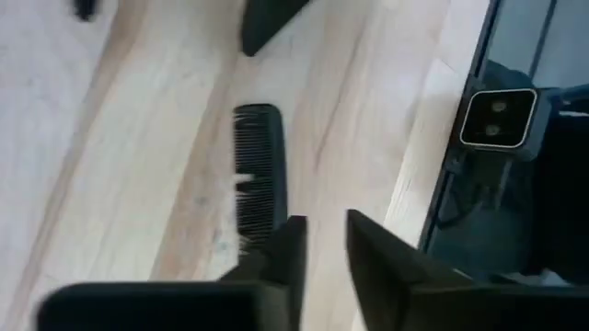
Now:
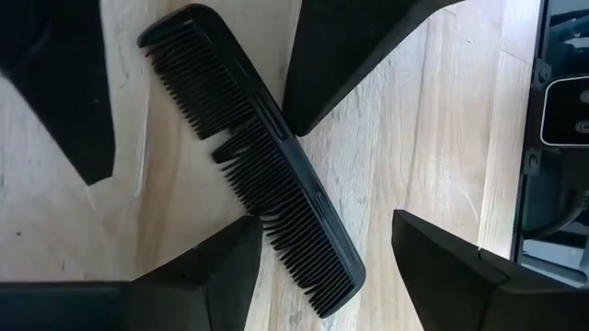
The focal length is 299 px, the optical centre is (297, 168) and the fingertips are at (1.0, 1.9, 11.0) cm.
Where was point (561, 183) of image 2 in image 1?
[472, 178]
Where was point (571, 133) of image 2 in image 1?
[482, 135]
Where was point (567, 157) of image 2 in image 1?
[480, 156]
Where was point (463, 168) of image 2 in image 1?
[381, 142]
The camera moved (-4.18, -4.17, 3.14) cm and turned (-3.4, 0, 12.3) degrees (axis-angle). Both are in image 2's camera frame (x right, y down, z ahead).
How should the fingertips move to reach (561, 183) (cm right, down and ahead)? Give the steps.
Same point in image 1: (472, 178)
Lens distortion: small
Without the rotation = (472, 178) rotated by (3.4, 0, -12.3) degrees = (469, 123)
Disparity in x = 469 - 561 = -92 px
Pixels from centre = 469 - 297 = 172 px
Depth = (focal length * move right - pixels from centre * move ahead) / disparity = (299 * (-4.18) - 172 * 3.14) / (-92) = (-1249.82 - 540.08) / (-92) = -1789.9 / (-92) = 19.5 cm
Right of the camera ≈ 17.5 cm
Down from the camera ≈ 1.0 cm
From the fingertips = (right, down, depth) - fingertips = (17.5, 1.0, 19.5) - (1.0, 1.9, 11.0) = (16.5, -0.9, 8.5) cm
Between the fingers? no
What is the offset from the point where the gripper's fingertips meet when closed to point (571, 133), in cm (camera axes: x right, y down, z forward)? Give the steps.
Same point in image 1: (482, 135)
Lens distortion: small
Without the rotation = (482, 135) rotated by (3.4, 0, -12.3) degrees = (471, 78)
Disparity in x = 471 - 571 = -100 px
Pixels from centre = 471 - 297 = 174 px
Depth = (focal length * move right - pixels from centre * move ahead) / disparity = (299 * (-4.18) - 174 * 3.14) / (-100) = (-1249.82 - 546.36) / (-100) = -1796.18 / (-100) = 18.0 cm
Right of the camera ≈ 16.7 cm
Down from the camera ≈ -2.1 cm
From the fingertips = (right, down, depth) - fingertips = (16.7, -2.1, 18.0) - (1.0, 1.9, 11.0) = (15.7, -4.0, 7.0) cm
Between the fingers? no
